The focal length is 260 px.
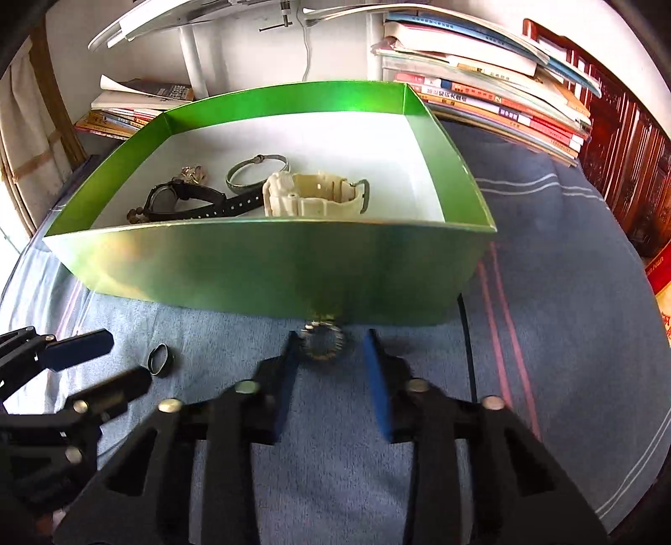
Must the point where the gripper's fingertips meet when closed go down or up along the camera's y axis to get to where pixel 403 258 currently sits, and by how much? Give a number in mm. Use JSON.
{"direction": "up", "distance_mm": 42}

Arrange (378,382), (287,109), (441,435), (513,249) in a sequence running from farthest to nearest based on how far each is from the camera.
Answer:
(287,109) → (513,249) → (378,382) → (441,435)

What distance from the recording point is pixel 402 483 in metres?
0.09

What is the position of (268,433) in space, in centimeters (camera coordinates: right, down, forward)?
(-1.9, 4.8, 6.5)

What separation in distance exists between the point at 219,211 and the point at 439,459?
198 mm

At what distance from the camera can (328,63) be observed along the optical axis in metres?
0.39

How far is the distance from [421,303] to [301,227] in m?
0.07

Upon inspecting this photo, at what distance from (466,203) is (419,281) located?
1.51 inches

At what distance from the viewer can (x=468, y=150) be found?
0.764 ft

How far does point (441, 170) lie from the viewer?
12.5 cm

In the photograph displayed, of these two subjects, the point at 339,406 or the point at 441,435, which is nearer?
the point at 441,435

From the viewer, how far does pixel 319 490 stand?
0.09 meters

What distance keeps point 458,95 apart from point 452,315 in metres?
0.30

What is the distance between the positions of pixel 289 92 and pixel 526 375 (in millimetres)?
294

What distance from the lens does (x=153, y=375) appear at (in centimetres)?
12.0

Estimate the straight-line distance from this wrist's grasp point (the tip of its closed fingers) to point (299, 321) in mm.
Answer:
24

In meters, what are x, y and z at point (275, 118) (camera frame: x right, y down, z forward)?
(-0.058, -0.159, 0.228)

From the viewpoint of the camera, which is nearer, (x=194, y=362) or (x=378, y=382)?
(x=378, y=382)

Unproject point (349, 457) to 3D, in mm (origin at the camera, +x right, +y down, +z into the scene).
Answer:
(8, 85, 96)

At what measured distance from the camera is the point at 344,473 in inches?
3.60

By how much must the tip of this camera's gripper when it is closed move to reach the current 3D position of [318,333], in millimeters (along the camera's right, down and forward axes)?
(-8, -4, 4)

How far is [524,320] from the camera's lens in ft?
0.41

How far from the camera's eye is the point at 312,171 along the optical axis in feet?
0.72

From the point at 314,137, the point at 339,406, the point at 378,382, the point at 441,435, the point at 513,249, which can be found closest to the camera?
the point at 441,435

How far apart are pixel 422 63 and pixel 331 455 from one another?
0.36m

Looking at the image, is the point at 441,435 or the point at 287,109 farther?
the point at 287,109

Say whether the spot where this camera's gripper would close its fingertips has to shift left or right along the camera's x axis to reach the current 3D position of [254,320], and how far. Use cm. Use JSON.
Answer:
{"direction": "left", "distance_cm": 4.5}
